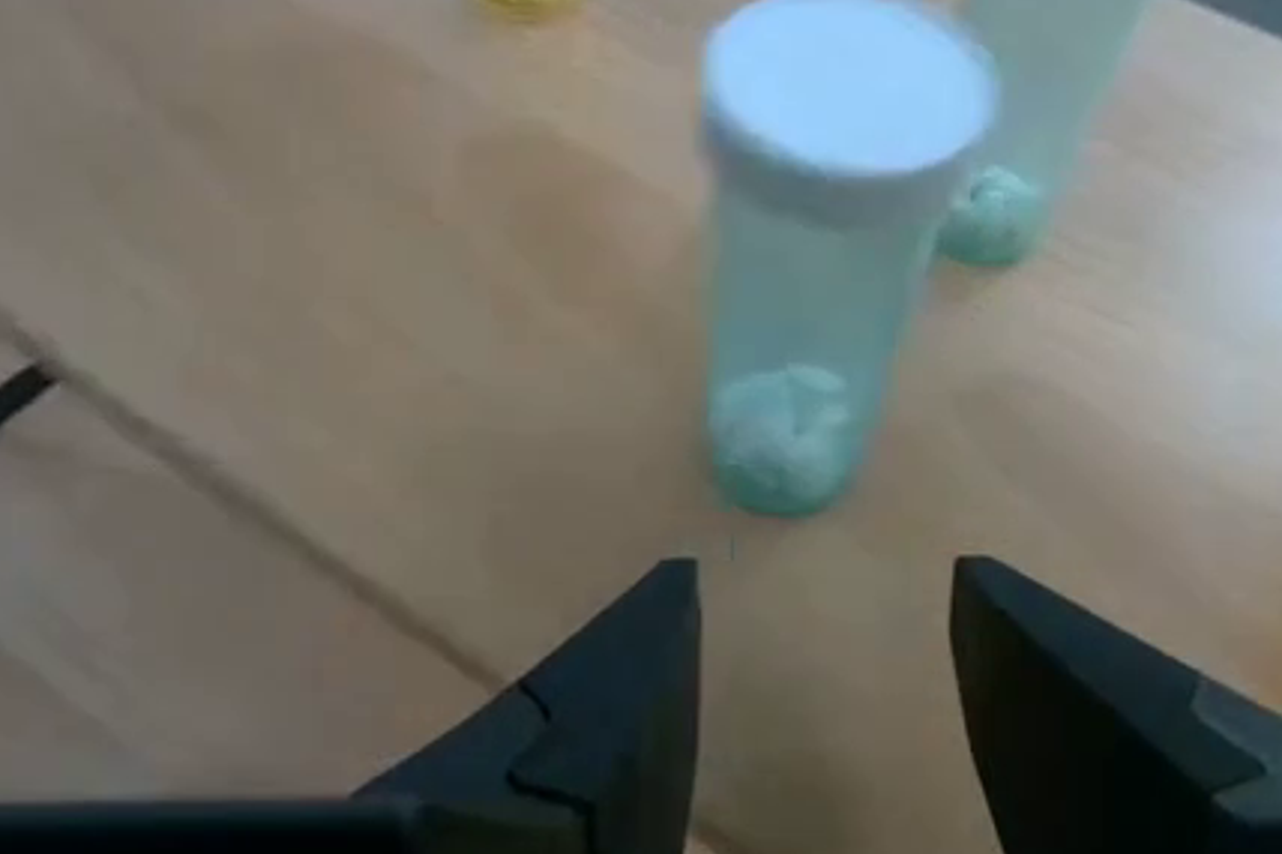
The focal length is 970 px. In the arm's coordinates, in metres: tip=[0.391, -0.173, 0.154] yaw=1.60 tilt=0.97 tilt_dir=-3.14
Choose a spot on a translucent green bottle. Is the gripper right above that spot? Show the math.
Translucent green bottle: at (819, 247)
Going straight down, the gripper lands at: (828, 649)
Error right in the picture ≈ -0.005 m
Error up in the picture ≈ 0.018 m
Picture right, in the arm's axes = (cos(yaw), sin(yaw)) = (cos(1.60), sin(1.60)) = (-0.029, 1.000)
Picture up, in the arm's axes = (-sin(yaw), cos(yaw)) = (-1.000, -0.029)
Move = error right × picture right + error up × picture up = -0.005 × (-0.029, 1.000) + 0.018 × (-1.000, -0.029) = (-0.018, -0.006) m
New position = tip + move = (0.391, -0.173) + (-0.018, -0.006) = (0.373, -0.179) m
Length of the move = √((-0.018)² + (-0.006)²) = 0.019 m
Lined up (within 0.02 m)? 0.019 < 0.02, so yes
